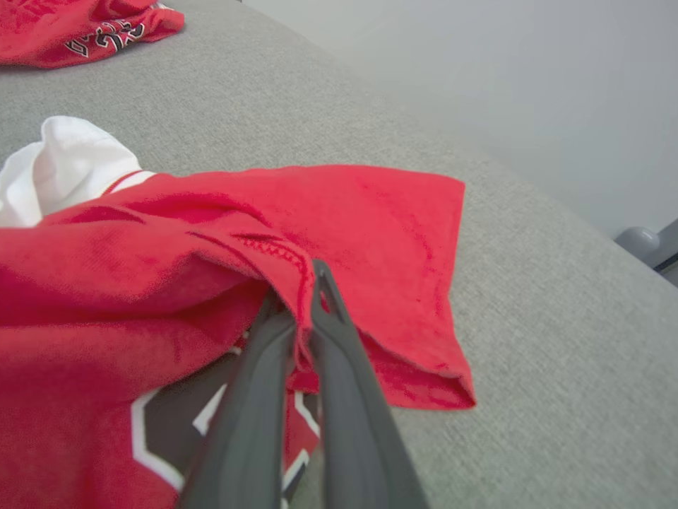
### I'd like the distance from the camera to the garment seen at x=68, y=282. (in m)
0.075 m

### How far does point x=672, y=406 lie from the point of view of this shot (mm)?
162 mm

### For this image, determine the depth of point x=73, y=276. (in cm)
7.6 cm

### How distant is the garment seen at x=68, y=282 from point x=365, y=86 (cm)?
29.6 cm

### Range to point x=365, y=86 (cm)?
31.0 cm

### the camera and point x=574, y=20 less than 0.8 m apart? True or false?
true

